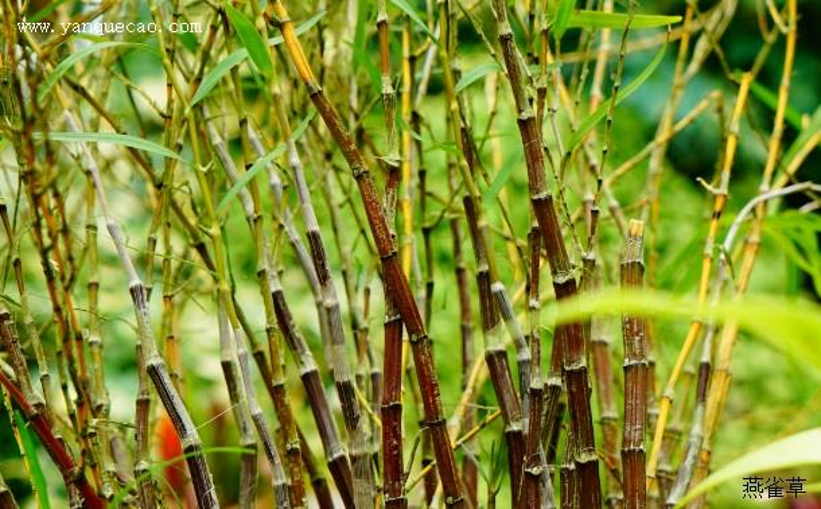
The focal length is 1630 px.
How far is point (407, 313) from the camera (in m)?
1.86
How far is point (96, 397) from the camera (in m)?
2.24
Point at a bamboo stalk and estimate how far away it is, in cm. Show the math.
Location: (704, 275)
Edge pixels: (652, 485), (748, 73)
Size in the image = √((748 - 652)² + (485 - 73)²) = 423 px
Physical size ≈ 60.1 cm
Distance = focal length × physical size / size in the image = 1630 × 60.1 / 423 = 231.6 cm
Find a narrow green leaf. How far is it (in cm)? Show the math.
Location: (112, 139)
Edge pixels: (35, 132), (186, 162)
Size in the image = √((186 - 35)² + (162 - 132)²) = 154 px
Physical size ≈ 18.0 cm
Distance = focal length × physical size / size in the image = 1630 × 18.0 / 154 = 190.5 cm
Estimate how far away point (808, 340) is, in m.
1.36
